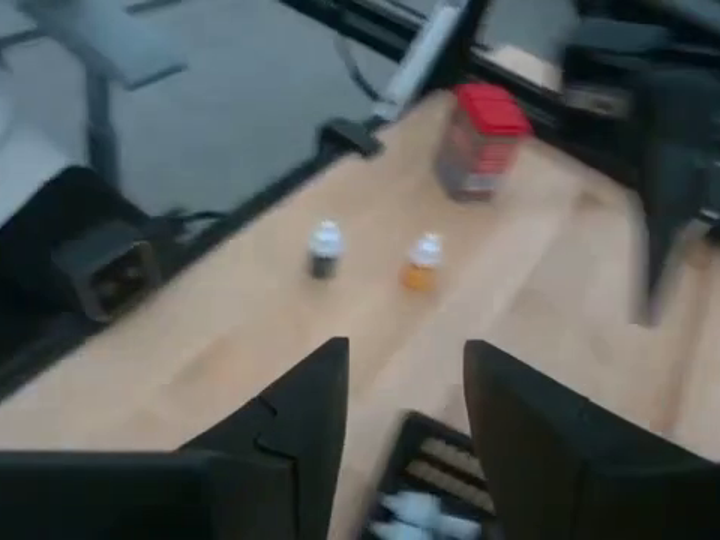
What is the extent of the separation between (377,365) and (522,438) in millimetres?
250

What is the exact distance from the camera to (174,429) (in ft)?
0.894

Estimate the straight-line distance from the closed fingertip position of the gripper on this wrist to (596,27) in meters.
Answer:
0.157

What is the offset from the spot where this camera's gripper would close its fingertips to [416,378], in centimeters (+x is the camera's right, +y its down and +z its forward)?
(2.4, 5.2, 20.9)

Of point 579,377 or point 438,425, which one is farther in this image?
point 579,377

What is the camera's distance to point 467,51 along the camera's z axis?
0.525 m

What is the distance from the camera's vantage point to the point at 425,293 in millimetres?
364

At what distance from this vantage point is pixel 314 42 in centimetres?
216.6

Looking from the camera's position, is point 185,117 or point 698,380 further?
point 185,117

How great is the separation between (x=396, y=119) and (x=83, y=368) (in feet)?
1.195

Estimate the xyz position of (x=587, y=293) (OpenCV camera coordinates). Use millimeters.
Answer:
(186, 19, 392)

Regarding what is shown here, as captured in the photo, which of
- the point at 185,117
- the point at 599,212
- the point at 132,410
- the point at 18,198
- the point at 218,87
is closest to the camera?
the point at 132,410

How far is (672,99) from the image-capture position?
157 mm

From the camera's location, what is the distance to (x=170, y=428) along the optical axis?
273mm

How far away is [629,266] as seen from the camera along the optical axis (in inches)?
16.60

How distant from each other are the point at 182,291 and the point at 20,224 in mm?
372

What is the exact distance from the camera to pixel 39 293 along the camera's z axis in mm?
580

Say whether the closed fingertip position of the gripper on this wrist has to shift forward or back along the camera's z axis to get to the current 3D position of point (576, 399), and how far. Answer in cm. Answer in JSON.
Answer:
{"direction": "back", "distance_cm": 3.6}

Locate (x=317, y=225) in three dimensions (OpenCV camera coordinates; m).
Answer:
(-0.034, -0.035, 0.389)

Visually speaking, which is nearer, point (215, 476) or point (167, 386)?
point (215, 476)

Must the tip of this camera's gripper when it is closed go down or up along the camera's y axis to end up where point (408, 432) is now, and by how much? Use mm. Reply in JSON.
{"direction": "down", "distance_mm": 62}

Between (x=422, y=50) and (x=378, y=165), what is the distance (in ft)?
0.458

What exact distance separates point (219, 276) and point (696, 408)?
353 mm

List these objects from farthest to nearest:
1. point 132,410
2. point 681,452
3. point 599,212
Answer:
point 599,212
point 132,410
point 681,452

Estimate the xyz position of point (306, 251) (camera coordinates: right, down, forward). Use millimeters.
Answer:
(-40, -14, 371)

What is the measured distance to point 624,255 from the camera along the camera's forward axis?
1.409ft

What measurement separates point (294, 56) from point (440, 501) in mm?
2106
